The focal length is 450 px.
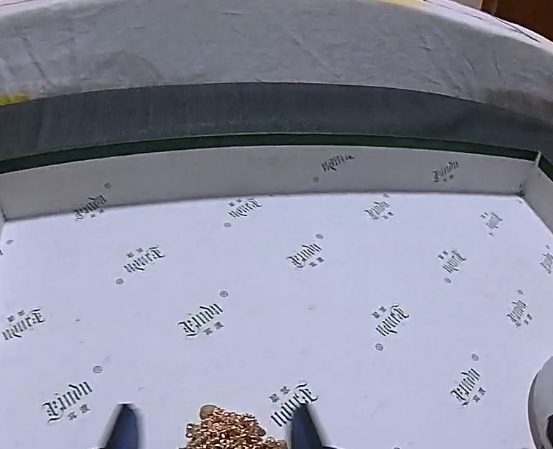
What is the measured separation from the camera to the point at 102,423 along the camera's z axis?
12.7 centimetres

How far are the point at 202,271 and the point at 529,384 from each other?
0.150 m

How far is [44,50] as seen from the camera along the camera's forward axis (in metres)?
0.360

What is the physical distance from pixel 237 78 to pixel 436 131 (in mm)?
184

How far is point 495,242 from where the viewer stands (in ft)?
0.768

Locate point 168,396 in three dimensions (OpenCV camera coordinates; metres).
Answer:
(-0.036, 0.057, 0.139)

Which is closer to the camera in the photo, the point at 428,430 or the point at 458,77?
the point at 428,430

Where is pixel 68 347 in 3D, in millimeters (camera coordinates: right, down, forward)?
(-76, 44, 148)

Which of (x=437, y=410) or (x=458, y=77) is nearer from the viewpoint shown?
(x=437, y=410)

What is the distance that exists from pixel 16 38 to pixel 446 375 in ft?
1.422

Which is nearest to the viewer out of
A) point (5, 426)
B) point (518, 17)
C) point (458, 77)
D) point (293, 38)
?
point (5, 426)

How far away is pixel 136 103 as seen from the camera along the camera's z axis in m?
0.347

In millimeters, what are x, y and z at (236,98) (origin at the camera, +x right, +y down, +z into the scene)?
(-31, -105, 362)

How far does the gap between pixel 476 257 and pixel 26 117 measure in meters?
0.345

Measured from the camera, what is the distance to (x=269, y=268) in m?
0.193

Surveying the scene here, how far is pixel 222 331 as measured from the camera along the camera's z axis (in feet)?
0.539

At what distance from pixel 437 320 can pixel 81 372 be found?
14.6cm

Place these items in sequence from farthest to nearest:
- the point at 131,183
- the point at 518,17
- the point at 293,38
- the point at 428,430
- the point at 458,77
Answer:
the point at 518,17, the point at 458,77, the point at 293,38, the point at 131,183, the point at 428,430

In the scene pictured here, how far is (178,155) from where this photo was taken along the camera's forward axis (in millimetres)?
210

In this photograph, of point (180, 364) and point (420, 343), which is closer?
point (180, 364)

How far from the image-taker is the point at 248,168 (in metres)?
0.224

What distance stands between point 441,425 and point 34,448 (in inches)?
5.59

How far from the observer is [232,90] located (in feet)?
1.226
